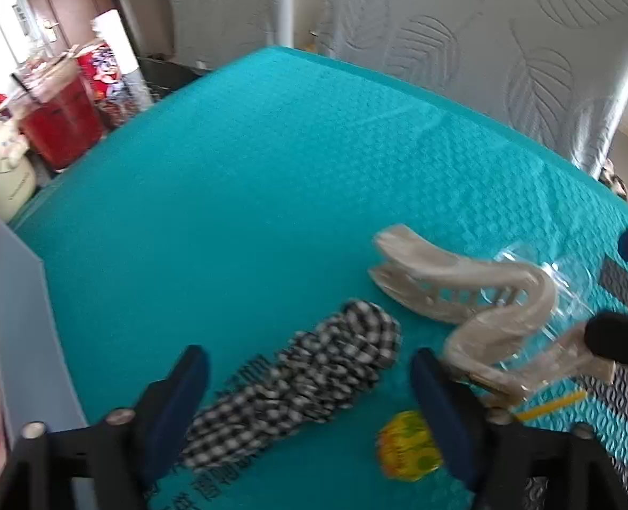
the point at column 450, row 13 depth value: 28.2 cm
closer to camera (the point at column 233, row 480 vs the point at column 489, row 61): the point at column 233, row 480
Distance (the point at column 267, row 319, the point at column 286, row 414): 5.3 cm
